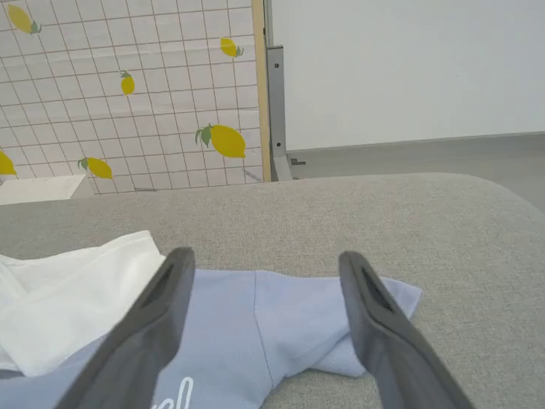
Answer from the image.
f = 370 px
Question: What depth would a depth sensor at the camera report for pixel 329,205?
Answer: 386 mm

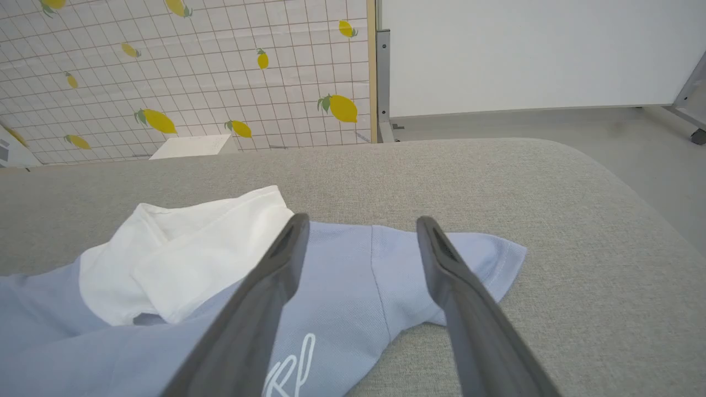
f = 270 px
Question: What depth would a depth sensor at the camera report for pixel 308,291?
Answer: 190 mm

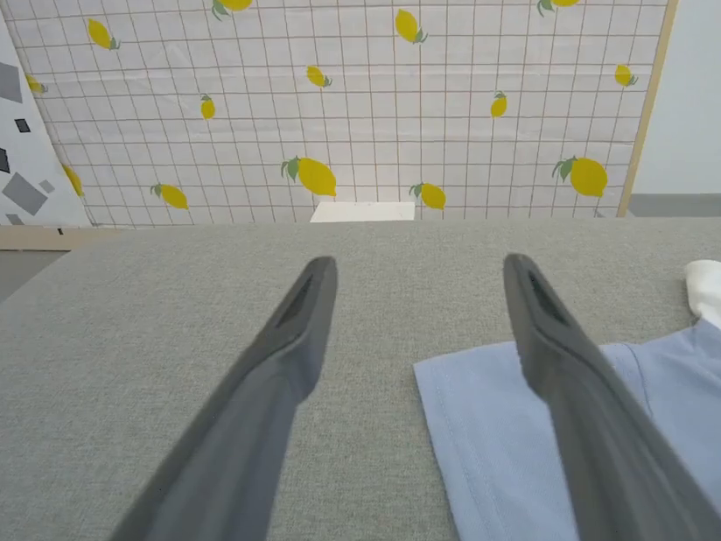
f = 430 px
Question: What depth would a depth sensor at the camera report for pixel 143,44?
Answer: 814 mm

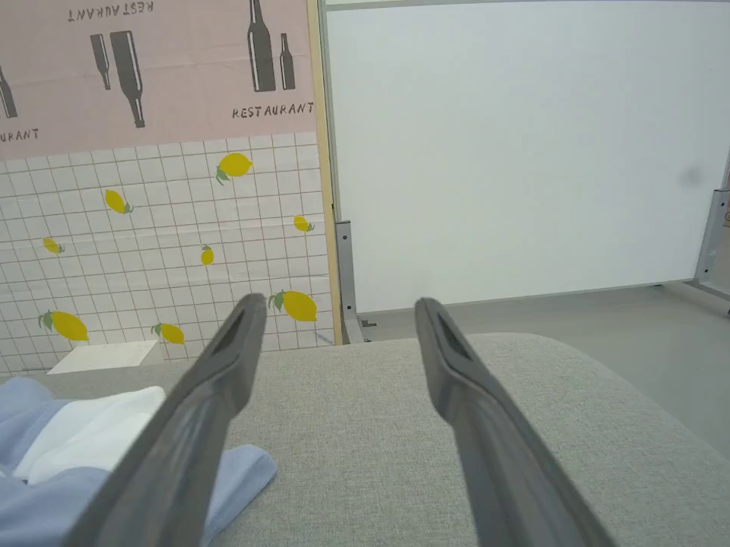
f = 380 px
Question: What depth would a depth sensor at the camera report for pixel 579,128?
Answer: 1035 mm

